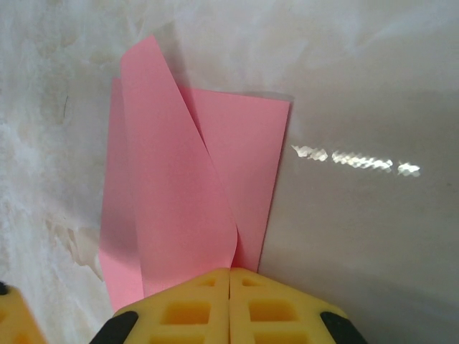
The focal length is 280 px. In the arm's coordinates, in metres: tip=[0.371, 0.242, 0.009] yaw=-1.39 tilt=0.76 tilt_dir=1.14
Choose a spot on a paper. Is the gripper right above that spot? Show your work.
Paper: at (203, 152)
Spot straight below the gripper: (233, 280)
Error right in the image ≈ -0.008 m
Error up in the image ≈ 0.043 m
Image right, in the arm's axes = (cos(yaw), sin(yaw)) = (cos(-1.39), sin(-1.39)) = (0.180, -0.984)
Image up, in the arm's axes = (-sin(yaw), cos(yaw)) = (0.984, 0.180)
Move = error right * image right + error up * image up = -0.008 * (0.180, -0.984) + 0.043 * (0.984, 0.180) = (0.041, 0.016) m
Target = tip + move = (0.371, 0.242) + (0.041, 0.016) = (0.412, 0.258) m
Length of the move = sqrt(0.041^2 + 0.016^2) = 0.044 m
Lined up (within 0.02 m)? 0.044 >= 0.02, so no
